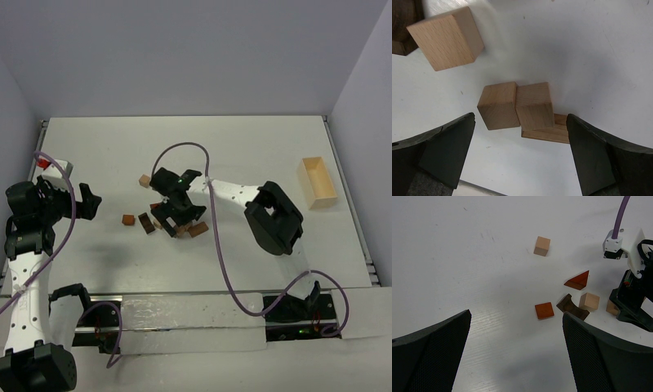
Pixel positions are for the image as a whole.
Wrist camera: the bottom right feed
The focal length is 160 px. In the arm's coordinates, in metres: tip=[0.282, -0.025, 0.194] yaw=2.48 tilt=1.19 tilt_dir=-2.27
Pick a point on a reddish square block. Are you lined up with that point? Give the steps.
Reddish square block: at (544, 310)
Going straight down, the gripper lands at: (510, 331)
Gap right in the picture ≈ 0.069 m
Gap up in the picture ≈ 0.043 m
Picture right, in the arm's axes = (cos(yaw), sin(yaw)) = (cos(2.48), sin(2.48)) = (-0.789, 0.614)
Picture up, in the arm's axes = (-sin(yaw), cos(yaw)) = (-0.614, -0.789)
Move = gap right · picture right + gap up · picture up = 0.069 · (-0.789, 0.614) + 0.043 · (-0.614, -0.789) = (-0.081, 0.008) m
Target = tip + move = (0.282, -0.025) + (-0.081, 0.008) = (0.201, -0.017) m
Length of the move = √((-0.081)² + 0.008²) = 0.081 m
Lined up (within 0.02 m)? 0.081 ≥ 0.02, so no
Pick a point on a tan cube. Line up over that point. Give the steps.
Tan cube: at (589, 301)
Going straight down, the gripper lands at: (510, 331)
Gap right in the picture ≈ 0.165 m
Gap up in the picture ≈ 0.064 m
Picture right, in the arm's axes = (cos(yaw), sin(yaw)) = (cos(2.48), sin(2.48)) = (-0.789, 0.614)
Picture up, in the arm's axes = (-sin(yaw), cos(yaw)) = (-0.614, -0.789)
Move = gap right · picture right + gap up · picture up = 0.165 · (-0.789, 0.614) + 0.064 · (-0.614, -0.789) = (-0.169, 0.051) m
Target = tip + move = (0.282, -0.025) + (-0.169, 0.051) = (0.113, 0.026) m
Length of the move = √((-0.169)² + 0.051²) = 0.177 m
Lined up before moving (within 0.02 m)? 0.177 ≥ 0.02, so no
